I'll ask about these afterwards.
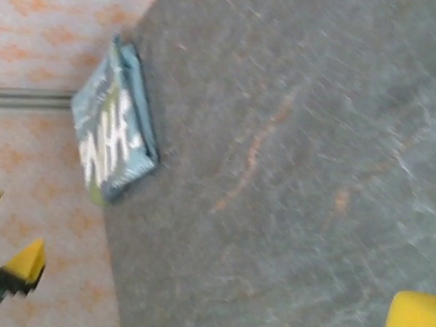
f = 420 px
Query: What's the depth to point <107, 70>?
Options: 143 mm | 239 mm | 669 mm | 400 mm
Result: 669 mm
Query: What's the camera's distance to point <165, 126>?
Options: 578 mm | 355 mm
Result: 578 mm
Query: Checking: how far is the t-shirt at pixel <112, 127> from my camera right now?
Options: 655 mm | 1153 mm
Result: 655 mm
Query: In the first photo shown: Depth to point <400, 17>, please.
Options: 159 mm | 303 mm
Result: 303 mm
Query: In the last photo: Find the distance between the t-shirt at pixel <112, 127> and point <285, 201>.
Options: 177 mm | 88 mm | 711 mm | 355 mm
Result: 355 mm
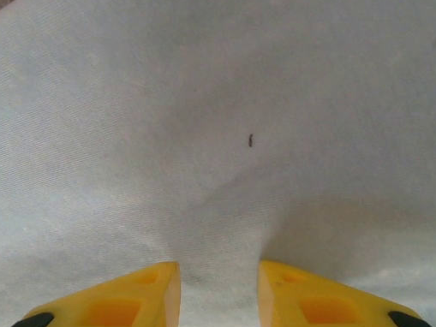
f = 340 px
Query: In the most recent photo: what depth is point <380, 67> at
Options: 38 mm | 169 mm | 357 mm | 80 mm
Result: 80 mm
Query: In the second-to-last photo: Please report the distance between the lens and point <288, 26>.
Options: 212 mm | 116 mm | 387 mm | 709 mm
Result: 387 mm
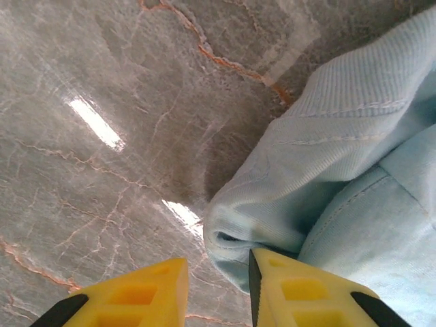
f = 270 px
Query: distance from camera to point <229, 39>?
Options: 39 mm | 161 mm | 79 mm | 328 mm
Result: 79 mm
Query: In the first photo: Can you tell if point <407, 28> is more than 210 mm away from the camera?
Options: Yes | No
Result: Yes
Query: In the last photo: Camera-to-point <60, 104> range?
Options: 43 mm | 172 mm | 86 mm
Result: 86 mm
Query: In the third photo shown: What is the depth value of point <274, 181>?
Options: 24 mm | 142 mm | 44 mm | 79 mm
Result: 79 mm
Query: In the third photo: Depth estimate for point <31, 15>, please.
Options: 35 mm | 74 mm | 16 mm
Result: 74 mm
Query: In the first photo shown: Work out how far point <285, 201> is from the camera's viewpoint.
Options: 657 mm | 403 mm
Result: 403 mm
